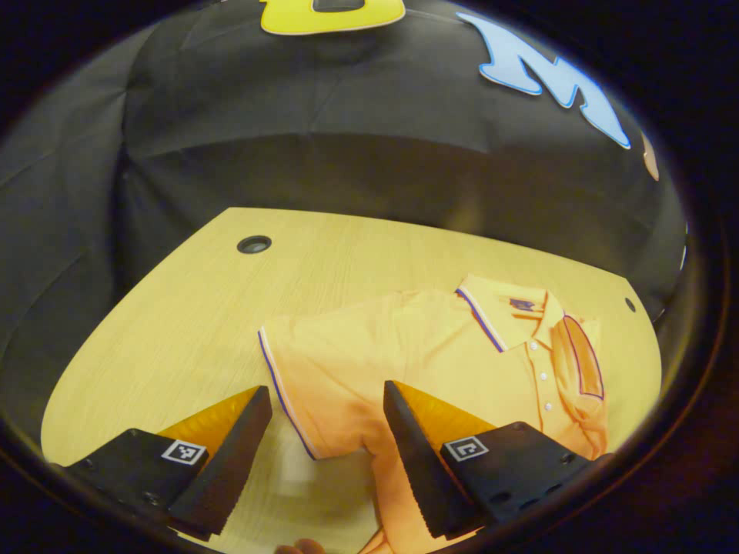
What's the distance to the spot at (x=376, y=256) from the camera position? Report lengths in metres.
Approximately 0.32m

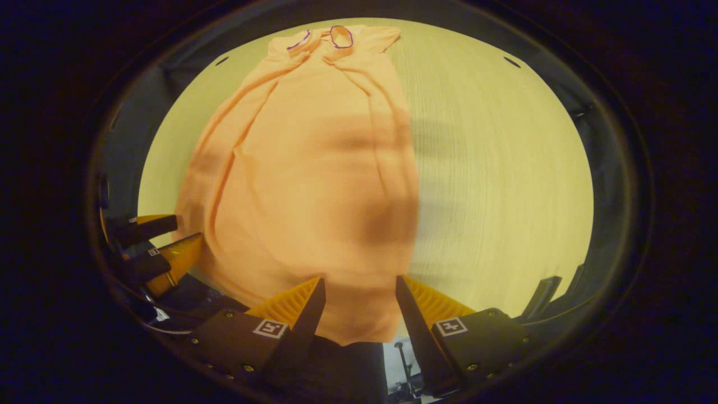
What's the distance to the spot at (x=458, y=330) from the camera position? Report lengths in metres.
Approximately 0.06m

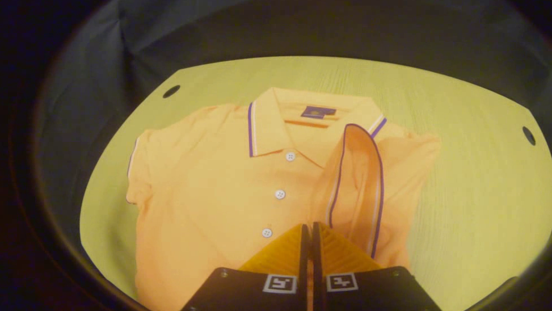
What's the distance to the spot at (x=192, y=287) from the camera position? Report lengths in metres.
Approximately 0.14m

